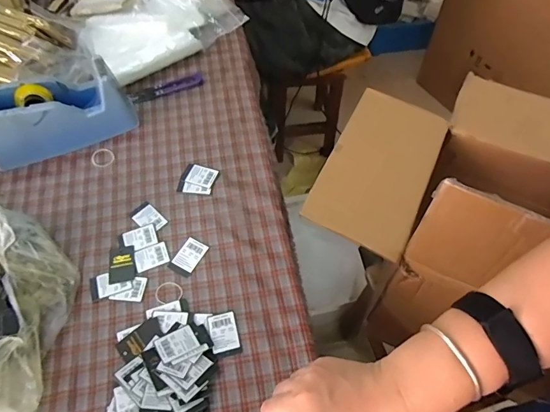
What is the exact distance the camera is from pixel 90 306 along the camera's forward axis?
484 mm

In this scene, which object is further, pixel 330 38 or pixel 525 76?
pixel 525 76

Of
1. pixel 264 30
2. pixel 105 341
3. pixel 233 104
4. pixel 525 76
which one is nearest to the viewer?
pixel 105 341

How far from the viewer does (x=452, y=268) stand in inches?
20.22

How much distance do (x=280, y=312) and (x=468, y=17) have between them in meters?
1.424

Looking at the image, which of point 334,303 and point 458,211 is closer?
point 458,211

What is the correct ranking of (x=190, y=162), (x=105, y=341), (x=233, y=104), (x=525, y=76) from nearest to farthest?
(x=105, y=341), (x=190, y=162), (x=233, y=104), (x=525, y=76)

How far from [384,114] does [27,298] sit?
0.551 m

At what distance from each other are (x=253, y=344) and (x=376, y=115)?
0.403 m

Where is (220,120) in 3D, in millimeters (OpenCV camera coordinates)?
(-84, -133, 636)

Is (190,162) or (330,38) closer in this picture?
(190,162)

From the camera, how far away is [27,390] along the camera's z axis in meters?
0.412

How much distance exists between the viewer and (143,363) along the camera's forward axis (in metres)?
0.428

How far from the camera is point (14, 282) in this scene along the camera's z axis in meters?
0.441

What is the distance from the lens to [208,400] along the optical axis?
41.5 centimetres

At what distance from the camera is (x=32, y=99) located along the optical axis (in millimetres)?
562

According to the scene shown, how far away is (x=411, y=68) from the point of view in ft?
5.904

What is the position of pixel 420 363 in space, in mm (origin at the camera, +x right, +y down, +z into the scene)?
(100, 109, 270)

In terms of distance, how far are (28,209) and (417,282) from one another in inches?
21.72

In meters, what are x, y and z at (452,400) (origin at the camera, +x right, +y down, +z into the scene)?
(0.117, 0.128, 0.257)

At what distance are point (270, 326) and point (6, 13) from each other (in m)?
0.655

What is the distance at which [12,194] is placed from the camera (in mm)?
576

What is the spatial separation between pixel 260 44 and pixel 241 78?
0.442 m
